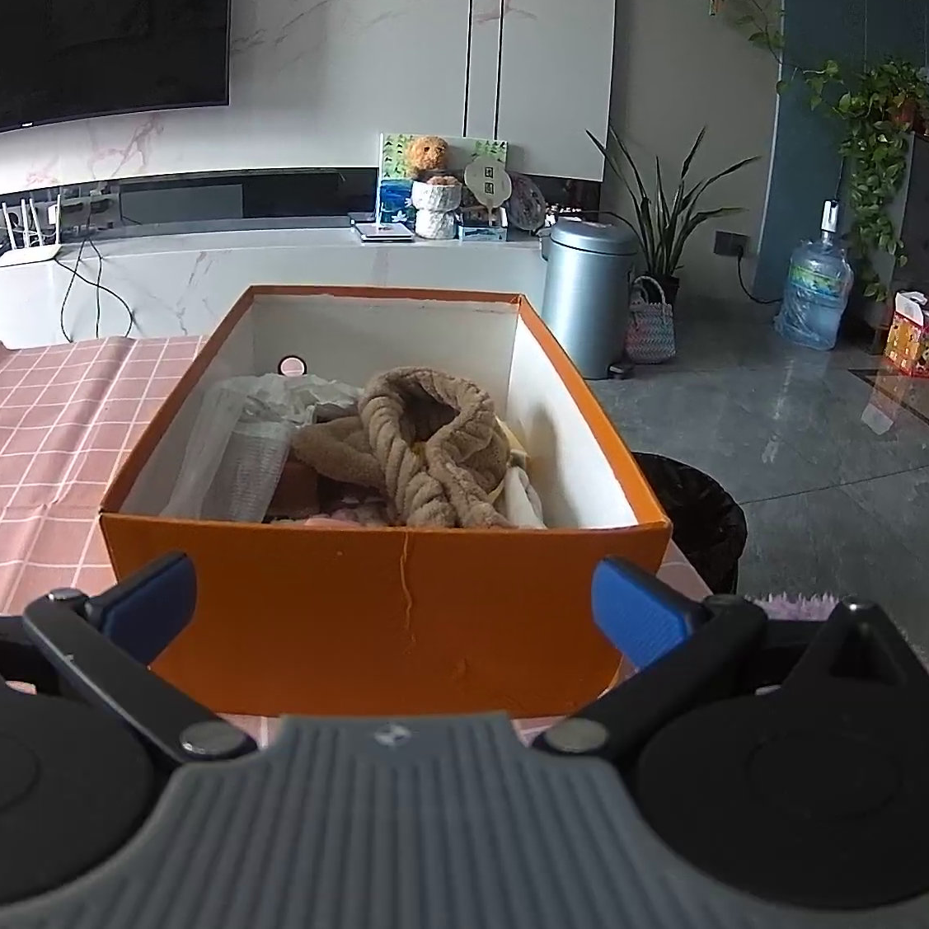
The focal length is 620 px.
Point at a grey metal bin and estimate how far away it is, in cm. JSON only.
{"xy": [588, 295], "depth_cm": 153.9}
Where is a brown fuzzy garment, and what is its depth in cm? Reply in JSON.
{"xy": [432, 452], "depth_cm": 32.3}
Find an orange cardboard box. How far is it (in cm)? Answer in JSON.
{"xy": [391, 616], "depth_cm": 22.3}
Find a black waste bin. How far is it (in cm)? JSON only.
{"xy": [696, 509], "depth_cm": 76.7}
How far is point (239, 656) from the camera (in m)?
0.232
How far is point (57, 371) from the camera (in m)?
0.590
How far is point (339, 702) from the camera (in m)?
0.247
